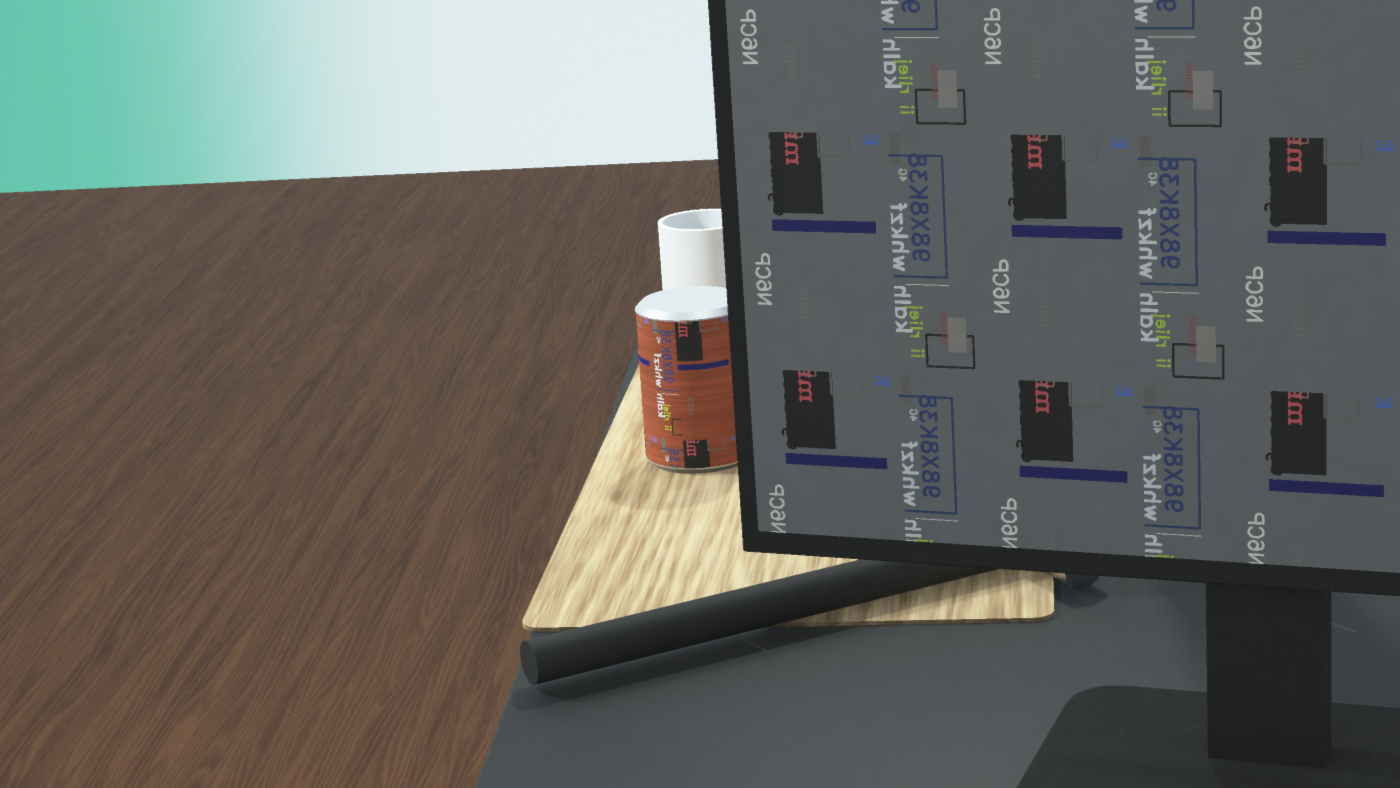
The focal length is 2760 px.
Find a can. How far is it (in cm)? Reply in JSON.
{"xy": [686, 379], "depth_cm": 179.2}
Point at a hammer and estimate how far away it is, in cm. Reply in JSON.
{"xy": [734, 614], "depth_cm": 152.3}
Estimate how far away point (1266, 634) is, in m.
1.30
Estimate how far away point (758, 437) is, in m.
1.35
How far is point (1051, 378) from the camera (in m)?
1.29
